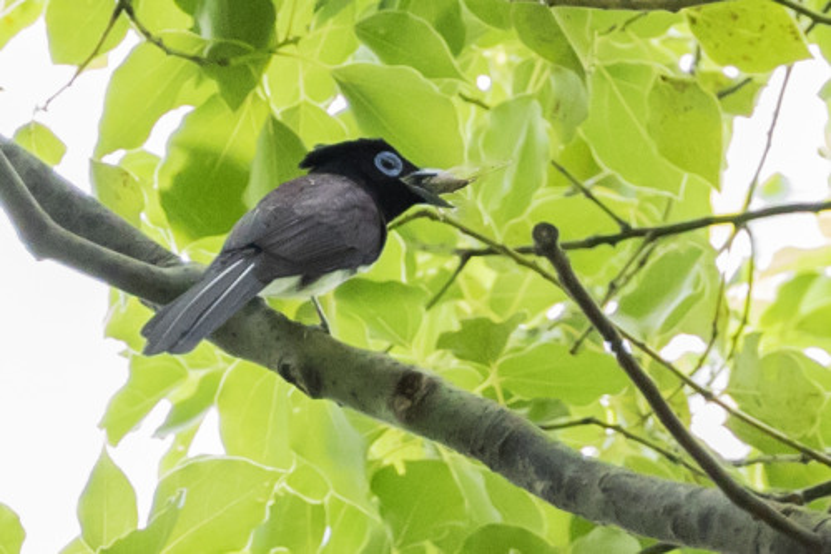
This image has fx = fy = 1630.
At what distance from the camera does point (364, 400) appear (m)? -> 0.548
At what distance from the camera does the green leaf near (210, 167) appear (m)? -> 0.630
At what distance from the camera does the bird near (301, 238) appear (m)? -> 0.685
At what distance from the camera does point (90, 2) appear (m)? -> 0.612
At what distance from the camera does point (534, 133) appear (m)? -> 0.631
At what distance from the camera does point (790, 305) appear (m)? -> 0.721
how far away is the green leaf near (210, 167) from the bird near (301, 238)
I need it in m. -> 0.069
